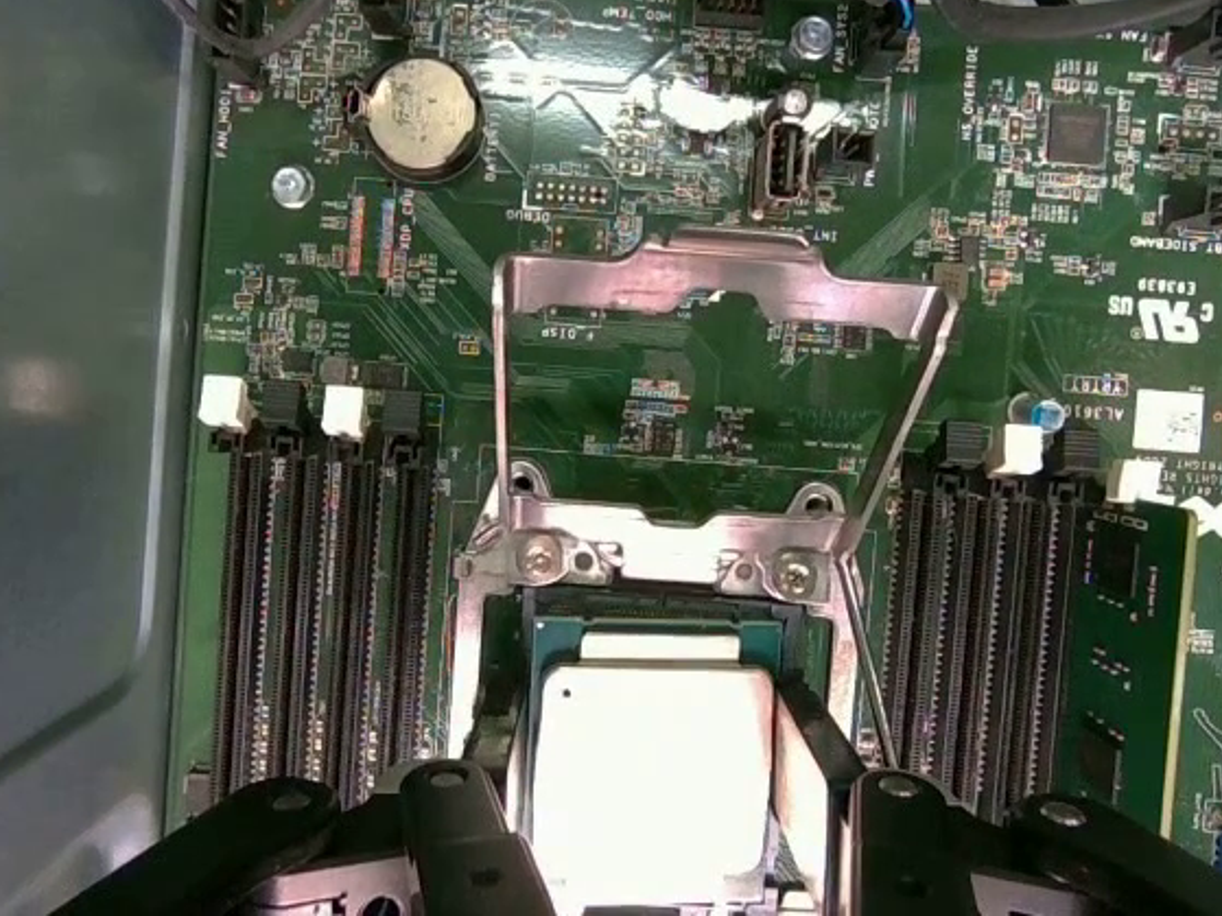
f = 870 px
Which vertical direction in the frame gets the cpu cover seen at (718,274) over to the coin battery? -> Up.
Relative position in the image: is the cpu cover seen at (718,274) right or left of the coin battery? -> Right.
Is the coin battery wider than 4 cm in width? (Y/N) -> N.
